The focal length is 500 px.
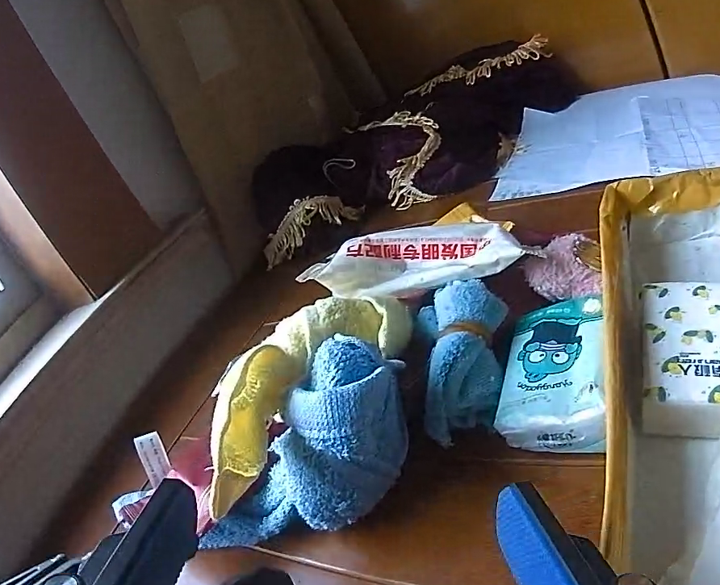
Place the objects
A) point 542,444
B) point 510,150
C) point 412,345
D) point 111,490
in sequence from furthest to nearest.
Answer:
point 510,150 > point 111,490 > point 412,345 > point 542,444

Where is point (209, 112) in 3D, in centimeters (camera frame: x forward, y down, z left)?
(48.0, -19.1, 15.4)

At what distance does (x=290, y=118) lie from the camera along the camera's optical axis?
558mm

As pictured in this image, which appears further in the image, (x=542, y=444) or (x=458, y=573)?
(x=542, y=444)

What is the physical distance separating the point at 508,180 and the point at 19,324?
0.502 metres

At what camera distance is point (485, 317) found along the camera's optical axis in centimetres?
22.7

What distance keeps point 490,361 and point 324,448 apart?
8.8 cm

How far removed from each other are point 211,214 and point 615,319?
0.436 metres

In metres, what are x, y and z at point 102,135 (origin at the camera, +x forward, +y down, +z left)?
(0.429, -0.163, 0.250)

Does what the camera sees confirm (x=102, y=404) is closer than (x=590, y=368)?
No

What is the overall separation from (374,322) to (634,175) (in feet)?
0.867

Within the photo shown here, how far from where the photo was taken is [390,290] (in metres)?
0.257

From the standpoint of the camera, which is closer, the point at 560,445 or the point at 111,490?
the point at 560,445

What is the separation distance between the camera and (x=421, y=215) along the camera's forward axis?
1.522 ft

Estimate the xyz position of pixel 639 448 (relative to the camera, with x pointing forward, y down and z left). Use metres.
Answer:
(0.165, 0.057, -0.110)

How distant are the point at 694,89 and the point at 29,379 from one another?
2.394 ft

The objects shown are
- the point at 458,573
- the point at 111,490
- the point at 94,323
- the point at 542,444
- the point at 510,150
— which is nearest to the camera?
the point at 458,573

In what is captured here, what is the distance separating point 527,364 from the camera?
0.214 meters

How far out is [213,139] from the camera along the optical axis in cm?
49.1

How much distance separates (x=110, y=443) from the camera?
0.382 meters

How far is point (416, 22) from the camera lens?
0.611m

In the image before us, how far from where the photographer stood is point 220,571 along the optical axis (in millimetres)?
216

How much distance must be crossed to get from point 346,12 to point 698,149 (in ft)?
1.657
